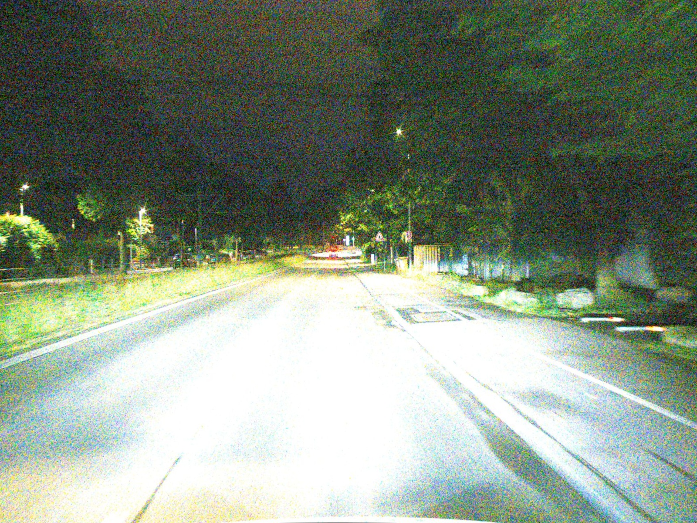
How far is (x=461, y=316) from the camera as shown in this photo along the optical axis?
16.0 meters

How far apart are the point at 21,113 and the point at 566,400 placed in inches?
1092

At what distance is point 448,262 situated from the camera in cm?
3632

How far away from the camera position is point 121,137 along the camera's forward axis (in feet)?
158

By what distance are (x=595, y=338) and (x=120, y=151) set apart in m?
41.5

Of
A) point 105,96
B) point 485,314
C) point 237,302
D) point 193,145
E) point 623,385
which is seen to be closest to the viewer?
point 623,385

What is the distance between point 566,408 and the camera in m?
6.54

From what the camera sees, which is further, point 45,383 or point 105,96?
point 105,96

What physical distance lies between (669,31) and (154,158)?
47.4 metres

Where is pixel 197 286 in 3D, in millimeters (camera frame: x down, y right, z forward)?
(892, -5769, 26867)

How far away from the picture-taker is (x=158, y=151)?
2034 inches

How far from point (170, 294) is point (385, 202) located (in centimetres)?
3065

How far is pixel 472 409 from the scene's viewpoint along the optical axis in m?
7.14

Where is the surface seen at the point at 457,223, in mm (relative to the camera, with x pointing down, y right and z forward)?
(-2758, 8408, 54465)

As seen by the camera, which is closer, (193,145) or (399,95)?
(399,95)

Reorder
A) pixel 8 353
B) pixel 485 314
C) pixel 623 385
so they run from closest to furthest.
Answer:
pixel 623 385 → pixel 8 353 → pixel 485 314

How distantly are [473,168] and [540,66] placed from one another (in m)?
20.4

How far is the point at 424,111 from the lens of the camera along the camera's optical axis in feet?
58.7

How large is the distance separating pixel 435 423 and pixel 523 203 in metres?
25.9

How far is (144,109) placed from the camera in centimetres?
4971

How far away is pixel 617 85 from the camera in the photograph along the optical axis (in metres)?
6.64

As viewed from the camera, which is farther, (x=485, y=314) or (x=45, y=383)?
(x=485, y=314)

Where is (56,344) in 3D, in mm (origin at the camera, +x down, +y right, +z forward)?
(1257, -4644, 11116)
